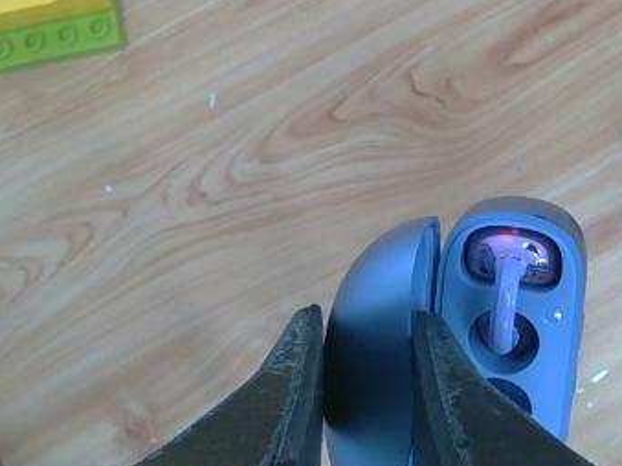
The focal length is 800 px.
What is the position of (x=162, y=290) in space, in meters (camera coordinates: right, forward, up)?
(-0.068, 0.377, -0.027)

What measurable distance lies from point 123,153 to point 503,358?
10.89 inches

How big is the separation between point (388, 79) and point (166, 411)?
7.29 inches

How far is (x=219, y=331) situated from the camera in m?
0.372

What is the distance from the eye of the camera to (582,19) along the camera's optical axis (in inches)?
14.22

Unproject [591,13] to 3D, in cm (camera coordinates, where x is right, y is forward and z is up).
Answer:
(13.1, 36.1, 10.3)

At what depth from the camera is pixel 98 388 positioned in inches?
14.84

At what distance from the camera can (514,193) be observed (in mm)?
358

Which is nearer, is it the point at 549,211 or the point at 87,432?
the point at 549,211

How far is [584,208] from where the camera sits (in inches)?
13.91

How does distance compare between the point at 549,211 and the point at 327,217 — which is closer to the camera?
the point at 549,211

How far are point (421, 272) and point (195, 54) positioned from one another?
270mm

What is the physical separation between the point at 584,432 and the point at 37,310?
0.847 ft

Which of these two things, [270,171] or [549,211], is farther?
[270,171]

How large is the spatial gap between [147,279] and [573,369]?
0.264 metres

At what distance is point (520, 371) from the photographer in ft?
0.473

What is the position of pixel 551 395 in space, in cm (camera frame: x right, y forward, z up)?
(4.5, 14.6, -3.1)

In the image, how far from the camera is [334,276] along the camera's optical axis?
0.367 m

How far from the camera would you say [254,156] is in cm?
37.7

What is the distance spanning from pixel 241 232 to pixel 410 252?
0.236 m

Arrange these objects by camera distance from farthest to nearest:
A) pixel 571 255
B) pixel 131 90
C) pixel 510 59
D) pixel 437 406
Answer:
pixel 131 90, pixel 510 59, pixel 571 255, pixel 437 406

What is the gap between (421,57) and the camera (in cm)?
37.0

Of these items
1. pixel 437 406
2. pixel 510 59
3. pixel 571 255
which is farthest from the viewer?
pixel 510 59
